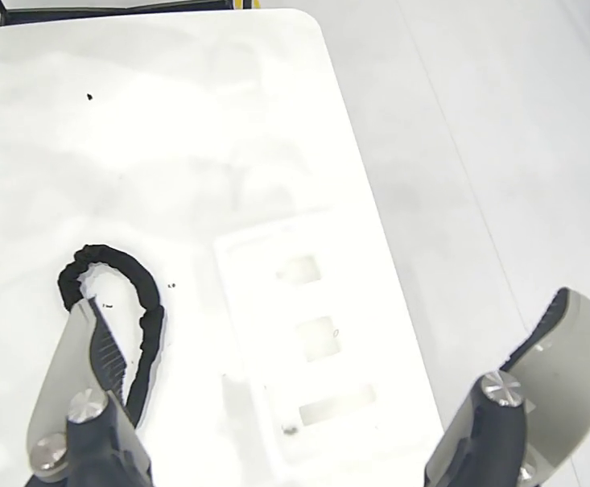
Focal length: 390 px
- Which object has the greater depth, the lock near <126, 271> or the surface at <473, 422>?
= lock near <126, 271>
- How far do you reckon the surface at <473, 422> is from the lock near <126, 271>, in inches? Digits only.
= 19.0
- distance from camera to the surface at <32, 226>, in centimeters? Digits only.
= 50.3
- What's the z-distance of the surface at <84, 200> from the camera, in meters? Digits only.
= 0.524
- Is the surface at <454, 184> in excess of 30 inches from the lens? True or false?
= True.
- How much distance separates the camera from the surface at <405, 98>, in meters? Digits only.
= 1.422
